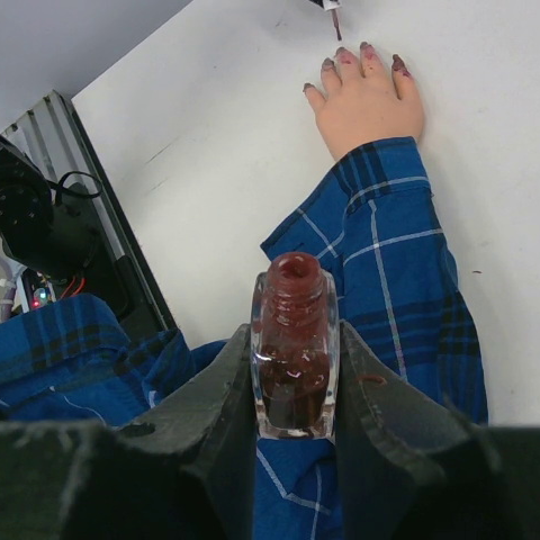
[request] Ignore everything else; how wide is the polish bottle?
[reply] Approx. 2.1 cm
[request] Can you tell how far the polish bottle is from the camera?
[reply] Approx. 11.4 cm
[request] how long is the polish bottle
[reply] Approx. 4.6 cm
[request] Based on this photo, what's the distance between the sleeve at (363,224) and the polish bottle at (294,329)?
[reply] Approx. 21.9 cm
